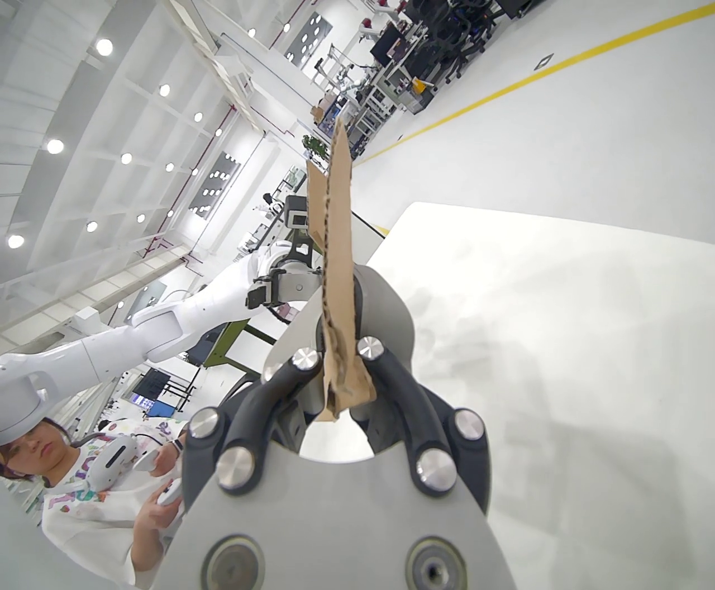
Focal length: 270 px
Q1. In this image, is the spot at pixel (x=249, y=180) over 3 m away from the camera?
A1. Yes

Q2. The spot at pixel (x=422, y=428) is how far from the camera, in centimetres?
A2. About 6.4 cm

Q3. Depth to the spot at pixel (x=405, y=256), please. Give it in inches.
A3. About 21.0 in

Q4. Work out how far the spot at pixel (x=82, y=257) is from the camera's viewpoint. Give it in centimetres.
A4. About 446.3 cm

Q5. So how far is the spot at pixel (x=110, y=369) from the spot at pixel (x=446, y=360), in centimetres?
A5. About 58.5 cm

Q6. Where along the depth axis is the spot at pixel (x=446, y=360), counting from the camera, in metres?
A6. About 0.318 m

